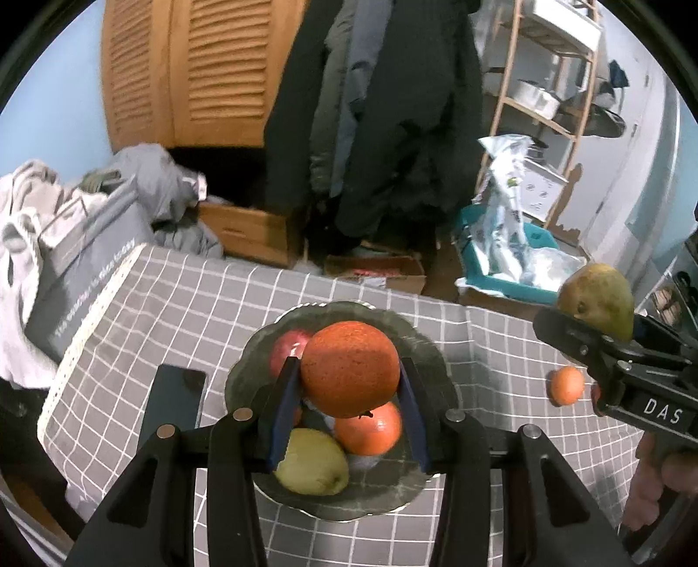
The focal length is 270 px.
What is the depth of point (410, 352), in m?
0.31
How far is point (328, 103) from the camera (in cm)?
41.3
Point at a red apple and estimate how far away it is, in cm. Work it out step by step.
Position in the image: (292, 343)
Edge pixels: (269, 364), (308, 332)
Size in the image = √((308 − 269)² + (364 − 332)²) = 50 px
True size ≈ 5.4 cm
Depth = focal length × true size ÷ size in the image = 270 × 5.4 ÷ 50 = 29.2 cm
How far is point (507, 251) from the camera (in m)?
0.55
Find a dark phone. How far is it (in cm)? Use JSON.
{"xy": [175, 392], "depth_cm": 26.2}
